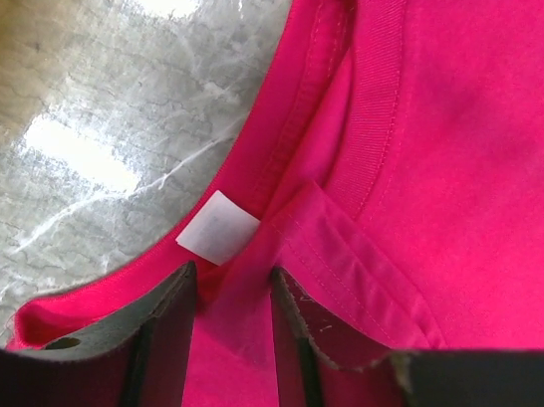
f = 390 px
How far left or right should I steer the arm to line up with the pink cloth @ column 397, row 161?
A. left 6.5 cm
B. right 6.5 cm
B

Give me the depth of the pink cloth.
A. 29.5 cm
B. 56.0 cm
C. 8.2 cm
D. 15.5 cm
D

